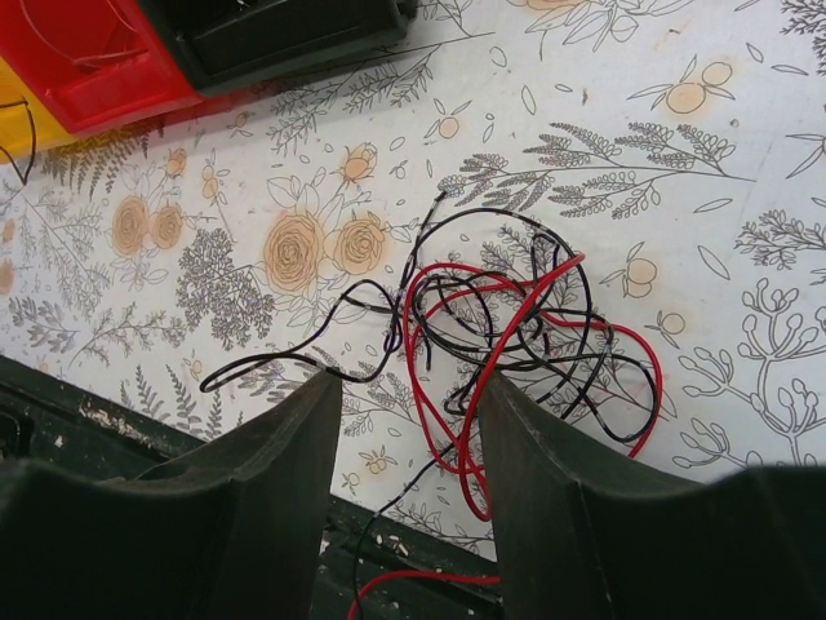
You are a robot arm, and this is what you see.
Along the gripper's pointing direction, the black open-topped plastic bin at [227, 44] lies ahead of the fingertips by 159 mm.
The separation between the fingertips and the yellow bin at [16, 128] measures 347 mm.
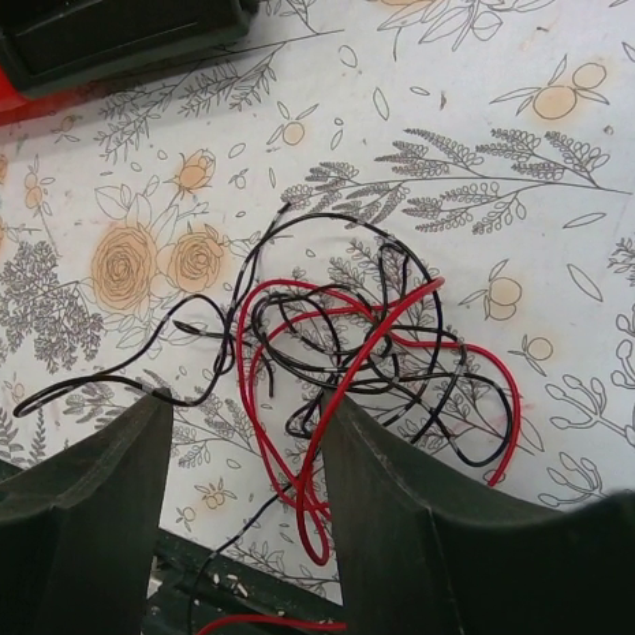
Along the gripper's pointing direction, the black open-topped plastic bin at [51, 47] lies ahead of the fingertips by 154 mm.
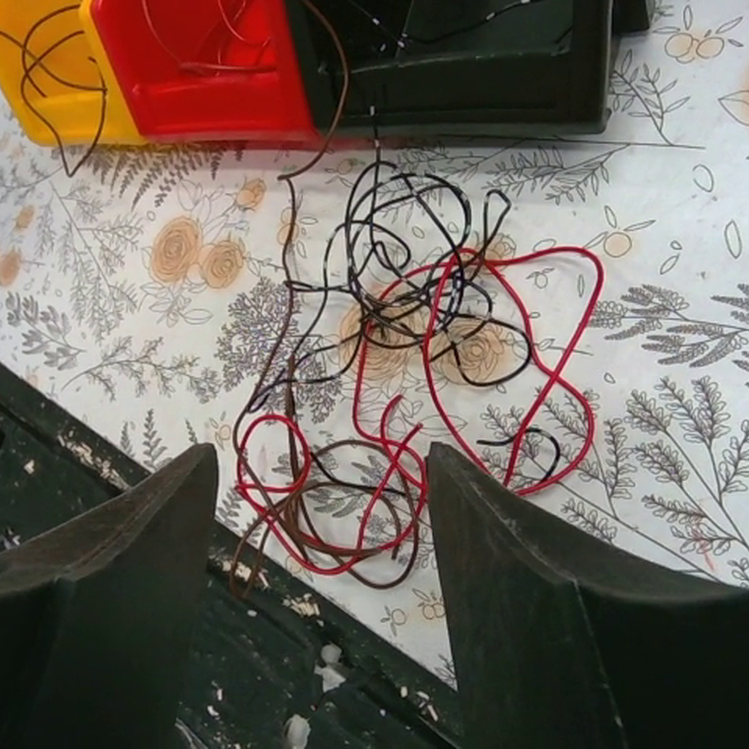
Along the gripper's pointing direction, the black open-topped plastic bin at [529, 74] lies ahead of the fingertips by 128 mm.
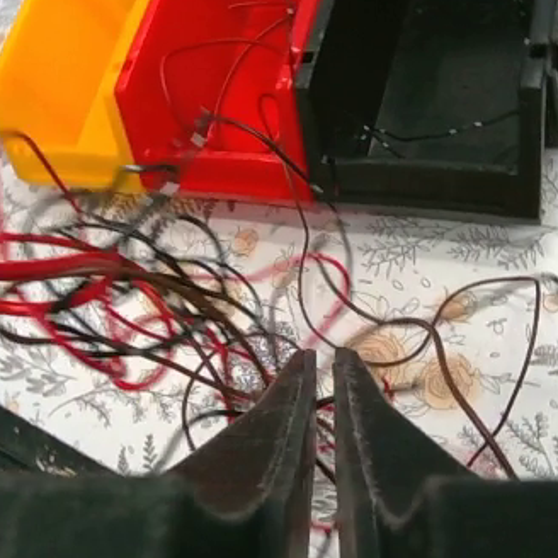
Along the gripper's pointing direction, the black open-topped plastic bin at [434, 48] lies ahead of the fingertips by 276 mm.
